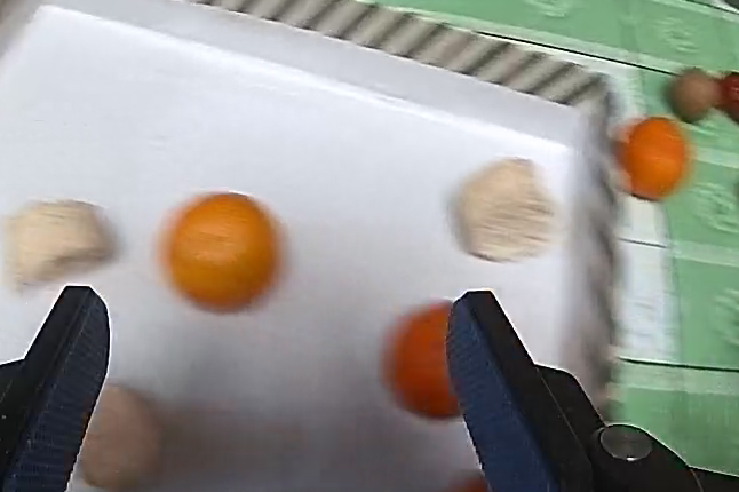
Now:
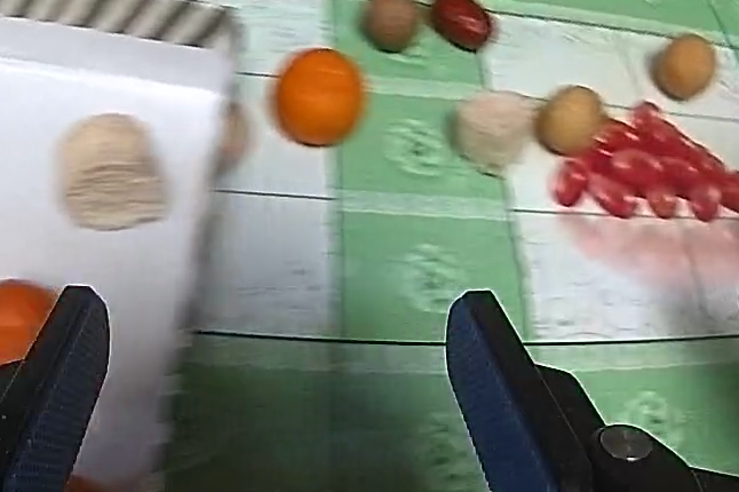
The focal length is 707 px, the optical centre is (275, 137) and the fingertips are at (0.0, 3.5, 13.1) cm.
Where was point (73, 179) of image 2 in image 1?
[485, 213]
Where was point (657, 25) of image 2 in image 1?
out of view
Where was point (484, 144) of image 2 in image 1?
out of view
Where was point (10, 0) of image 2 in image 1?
[401, 41]
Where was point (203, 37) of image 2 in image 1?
[571, 97]
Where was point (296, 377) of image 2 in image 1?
[649, 394]
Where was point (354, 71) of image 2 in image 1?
[681, 139]
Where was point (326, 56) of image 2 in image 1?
[663, 124]
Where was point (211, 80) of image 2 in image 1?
[572, 136]
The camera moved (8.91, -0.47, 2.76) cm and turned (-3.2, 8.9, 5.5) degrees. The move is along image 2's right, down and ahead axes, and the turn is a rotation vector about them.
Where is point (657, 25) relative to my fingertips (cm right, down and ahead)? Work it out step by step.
In image 1: out of view, so can't triangulate
Depth ≈ 28.7 cm
Right of the camera ≈ 17.5 cm
Down from the camera ≈ -5.1 cm
From the fingertips = (right, down, depth) - fingertips = (17.5, -5.1, 28.7) - (0.0, 3.5, 13.1) = (17.5, -8.6, 15.6) cm
Between the fingers? no
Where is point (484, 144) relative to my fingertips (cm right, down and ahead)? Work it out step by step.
In image 1: out of view, so can't triangulate
Depth ≈ 22.0 cm
Right of the camera ≈ 6.7 cm
Down from the camera ≈ 0.2 cm
From the fingertips = (right, down, depth) - fingertips = (6.7, 0.2, 22.0) - (0.0, 3.5, 13.1) = (6.7, -3.3, 8.9) cm
Between the fingers? no
